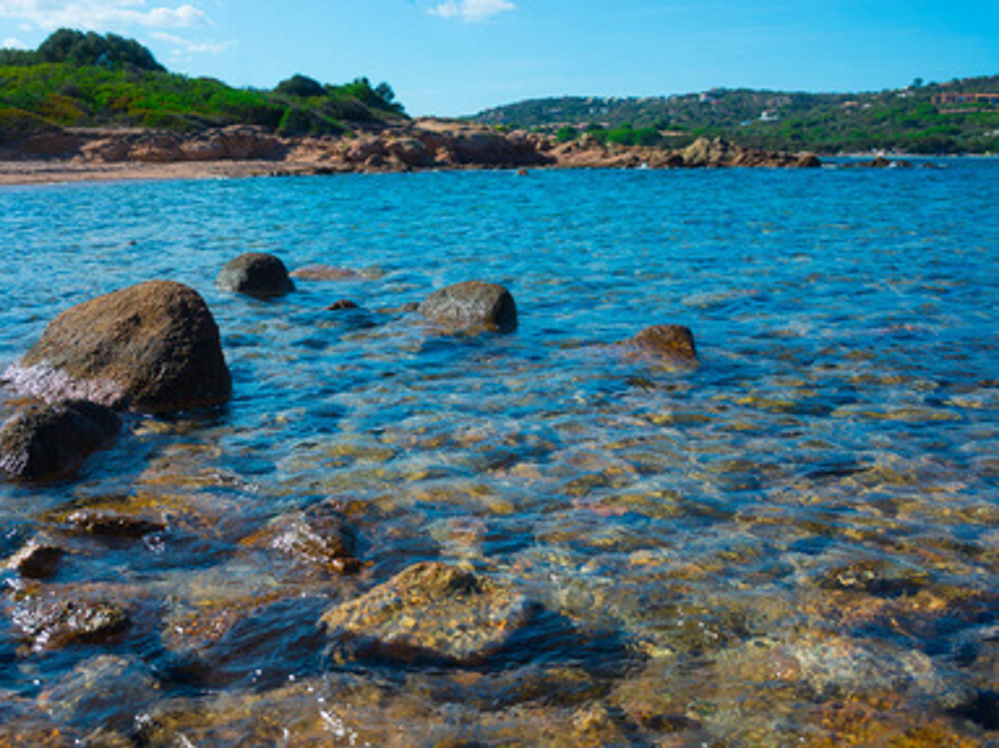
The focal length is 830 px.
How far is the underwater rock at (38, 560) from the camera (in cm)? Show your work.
Endpoints: (10, 560), (62, 560)
Actual size ≈ 27.4 cm
Size in the image = 62 − 10 = 52 px
Distance from the camera = focal length × actual size ÷ size in the image = 830 × 27.4 ÷ 52 = 437.3 cm
